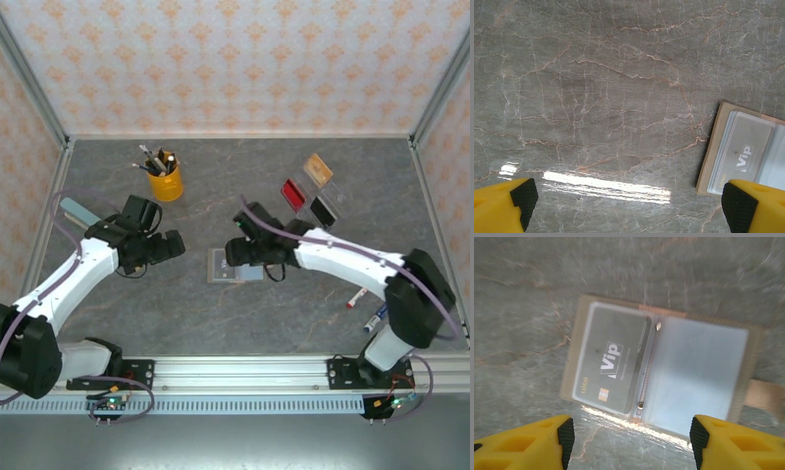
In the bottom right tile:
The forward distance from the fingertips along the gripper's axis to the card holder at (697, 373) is 6.0cm.
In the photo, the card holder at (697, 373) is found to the right of the gripper.
